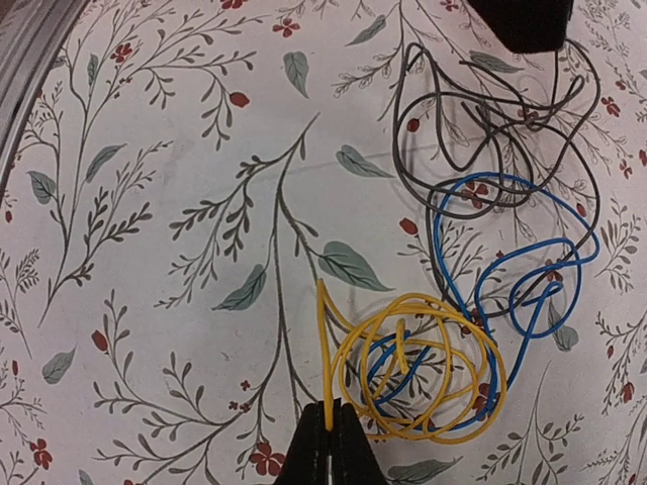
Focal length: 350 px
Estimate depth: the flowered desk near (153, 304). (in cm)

Close to 13.5 cm.

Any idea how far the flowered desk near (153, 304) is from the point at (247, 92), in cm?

Straight line: 10.9 cm.

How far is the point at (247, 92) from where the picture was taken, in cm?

Roughly 15.6 cm from the viewpoint.

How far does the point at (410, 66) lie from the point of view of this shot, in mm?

Estimated at 160 mm.

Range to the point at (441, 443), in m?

0.121 m.

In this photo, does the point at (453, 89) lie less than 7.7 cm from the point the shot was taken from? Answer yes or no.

No

